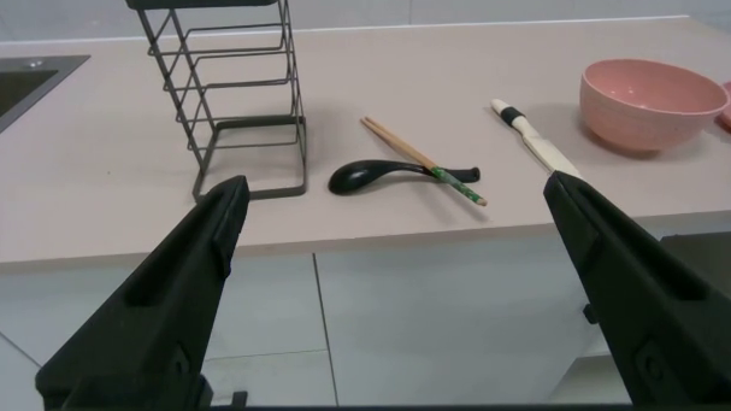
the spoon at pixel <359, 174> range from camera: 40.3 centimetres.
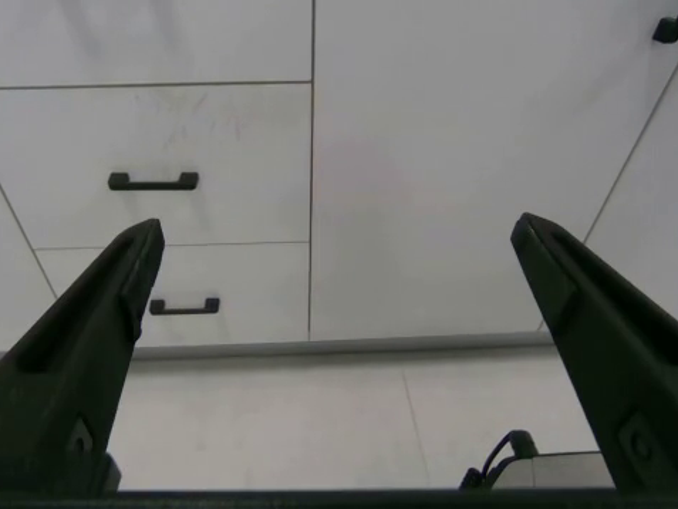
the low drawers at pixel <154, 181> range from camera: 51.5 centimetres.
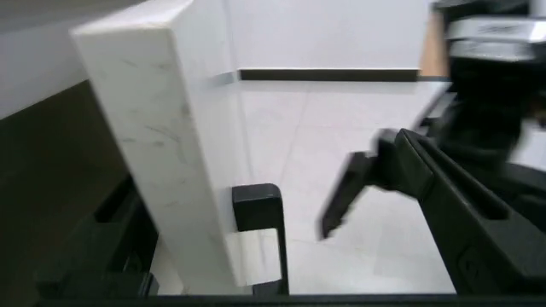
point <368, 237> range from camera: 72.0 centimetres.
